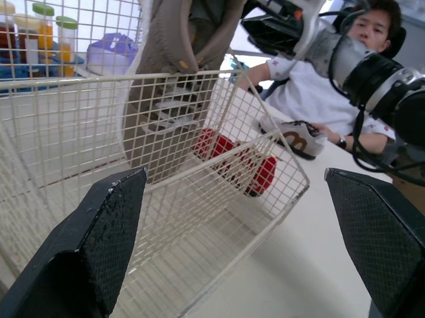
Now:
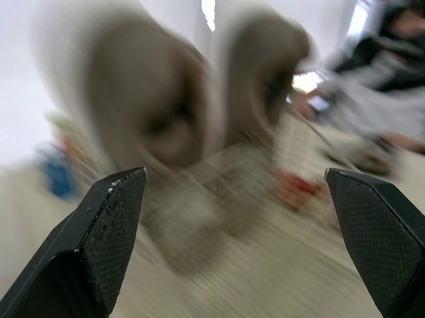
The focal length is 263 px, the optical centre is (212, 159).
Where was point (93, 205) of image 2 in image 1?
on the gripper
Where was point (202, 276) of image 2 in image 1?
hidden
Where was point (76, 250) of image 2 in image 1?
on the gripper
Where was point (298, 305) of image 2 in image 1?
[201, 259]
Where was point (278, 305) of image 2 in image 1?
[182, 257]
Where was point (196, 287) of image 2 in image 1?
hidden
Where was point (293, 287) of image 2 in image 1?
[201, 243]
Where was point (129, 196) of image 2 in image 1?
on the gripper
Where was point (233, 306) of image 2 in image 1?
[134, 252]
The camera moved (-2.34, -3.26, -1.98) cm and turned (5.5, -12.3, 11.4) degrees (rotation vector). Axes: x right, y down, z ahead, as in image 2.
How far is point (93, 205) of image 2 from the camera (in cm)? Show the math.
In image 1: it moves with the camera, so can't triangulate
Estimated depth ~ 6.6 cm
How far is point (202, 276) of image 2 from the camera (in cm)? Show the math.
In image 1: hidden, so can't triangulate
Estimated depth ~ 33.1 cm
